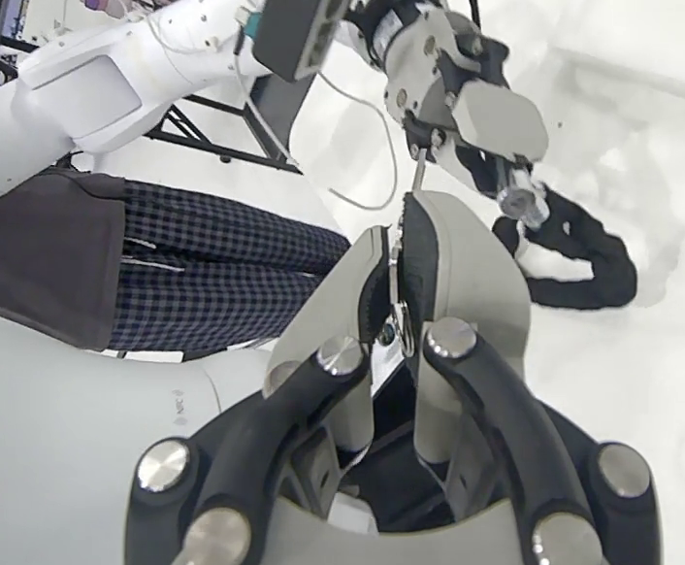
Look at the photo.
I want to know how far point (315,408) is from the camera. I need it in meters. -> 0.084
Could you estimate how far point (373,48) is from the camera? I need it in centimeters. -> 31.6
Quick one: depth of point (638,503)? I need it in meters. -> 0.064
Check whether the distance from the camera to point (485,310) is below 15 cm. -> Yes
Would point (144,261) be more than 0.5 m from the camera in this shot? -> Yes
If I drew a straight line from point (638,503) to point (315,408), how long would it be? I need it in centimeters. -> 5.2
